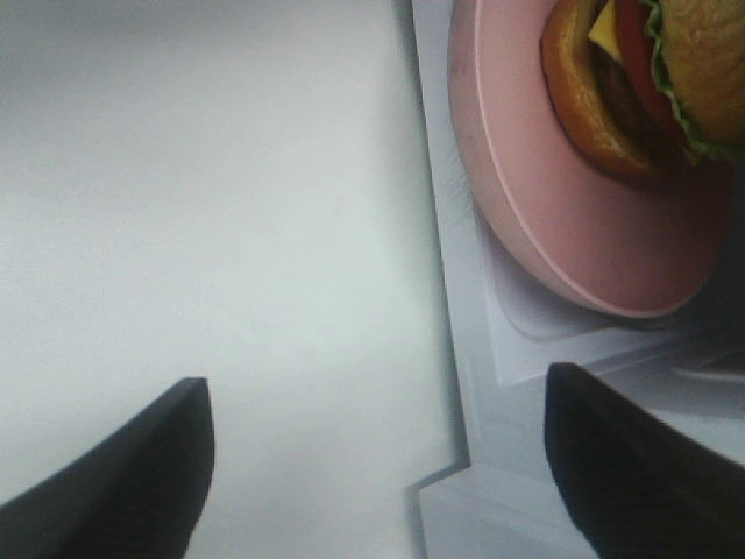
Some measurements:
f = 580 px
1. If the burger were slid right in the camera's view with the gripper held still, would the two get closer?
no
2. If the burger were moved across to the opposite side of the gripper, which way would it go in the image, right or left?
left
3. If this photo were printed on thin paper, held up to a light and viewed from the back, on which side would the pink plate at (626,250) be: right or left?
left
